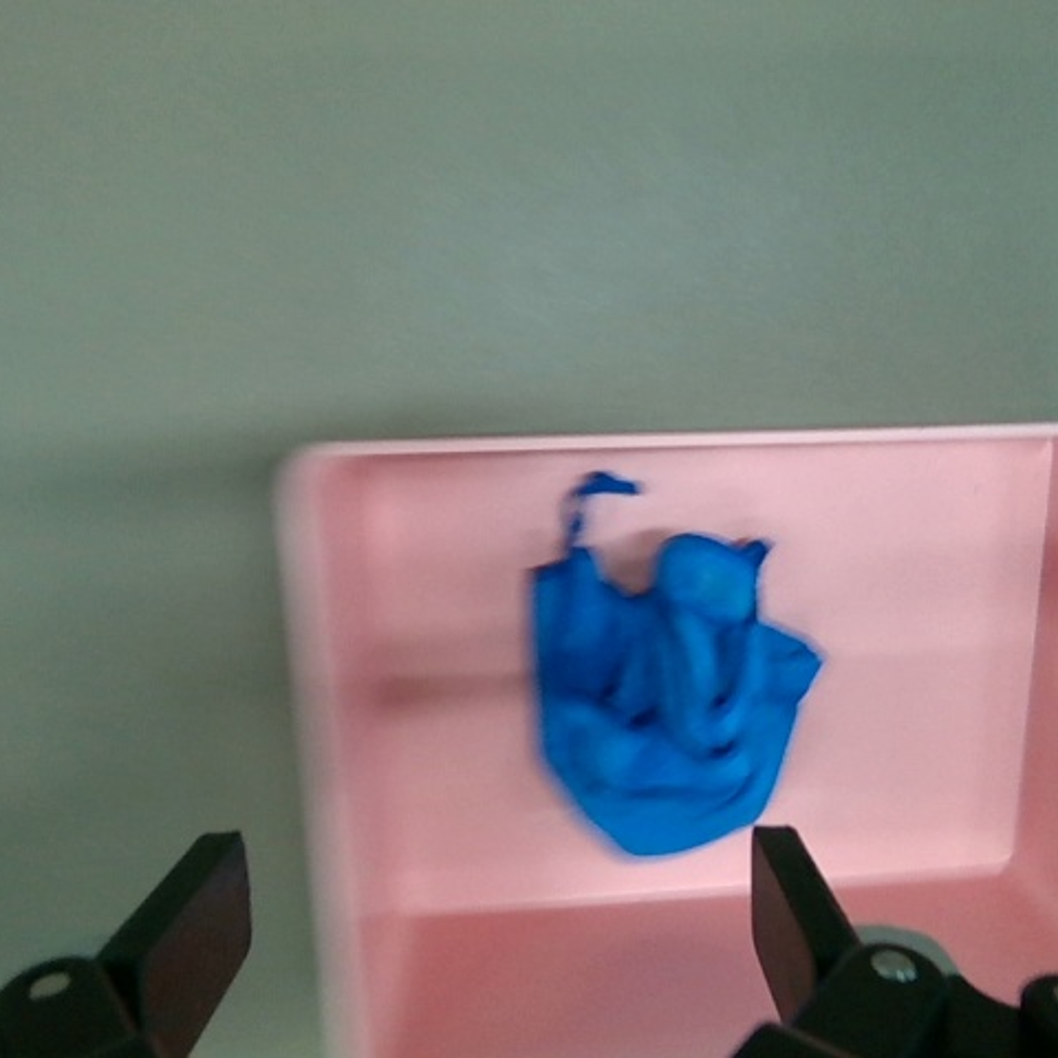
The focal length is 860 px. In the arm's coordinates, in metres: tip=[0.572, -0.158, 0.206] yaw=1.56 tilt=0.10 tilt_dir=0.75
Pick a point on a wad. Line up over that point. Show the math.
Wad: pixel (666, 691)
Where the gripper would land: (492, 584)
Error right in the picture ~ 0.067 m
Error up in the picture ~ -0.036 m
Picture right, in the arm's axes = (cos(yaw), sin(yaw)) = (cos(1.56), sin(1.56)) = (0.011, 1.000)
Picture up, in the arm's axes = (-sin(yaw), cos(yaw)) = (-1.000, 0.011)
Move = error right * picture right + error up * picture up = 0.067 * (0.011, 1.000) + (-0.036) * (-1.000, 0.011) = (0.037, 0.067) m
Goal = tip + move = (0.572, -0.158) + (0.037, 0.067) = (0.609, -0.091) m
Length of the move = sqrt(0.037**2 + 0.067**2) = 0.077 m
Lined up already (within 0.02 m)? 0.077 >= 0.02, so no
